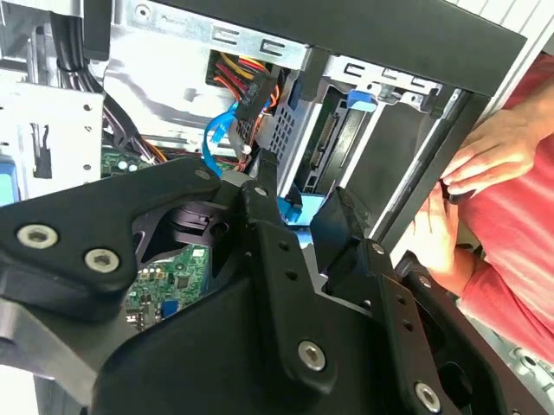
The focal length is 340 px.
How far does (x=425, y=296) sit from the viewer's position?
0.114 m

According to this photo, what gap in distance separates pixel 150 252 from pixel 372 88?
157 millimetres

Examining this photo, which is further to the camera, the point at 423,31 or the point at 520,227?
the point at 520,227

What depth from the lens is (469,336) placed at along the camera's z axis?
0.099 metres

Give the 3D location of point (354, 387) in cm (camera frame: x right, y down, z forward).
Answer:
(1.6, 3.8, 7.0)

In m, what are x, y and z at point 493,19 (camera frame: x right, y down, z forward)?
(0.252, -0.215, 0.392)

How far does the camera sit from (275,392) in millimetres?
62

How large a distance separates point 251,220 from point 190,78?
0.836ft

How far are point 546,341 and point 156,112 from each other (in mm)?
754

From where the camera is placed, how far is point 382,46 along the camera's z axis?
0.550 feet

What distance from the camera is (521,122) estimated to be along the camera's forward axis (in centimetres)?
46.5

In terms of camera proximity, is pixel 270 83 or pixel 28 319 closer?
pixel 28 319

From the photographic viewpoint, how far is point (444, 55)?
7.22 inches

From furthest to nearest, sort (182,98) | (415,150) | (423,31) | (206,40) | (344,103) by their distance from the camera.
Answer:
(182,98)
(415,150)
(344,103)
(423,31)
(206,40)

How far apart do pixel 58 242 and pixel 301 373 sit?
5.2 cm

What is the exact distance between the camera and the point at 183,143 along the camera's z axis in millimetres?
350

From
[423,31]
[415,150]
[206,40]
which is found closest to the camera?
[206,40]

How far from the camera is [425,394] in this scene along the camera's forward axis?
0.226 ft

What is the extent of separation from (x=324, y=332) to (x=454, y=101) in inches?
7.78

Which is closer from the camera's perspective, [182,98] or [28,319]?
[28,319]

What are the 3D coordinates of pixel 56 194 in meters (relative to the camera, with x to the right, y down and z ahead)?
(-0.050, -0.002, 0.077)

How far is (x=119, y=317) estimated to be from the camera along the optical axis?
7.0 centimetres

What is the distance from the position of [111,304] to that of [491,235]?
737mm
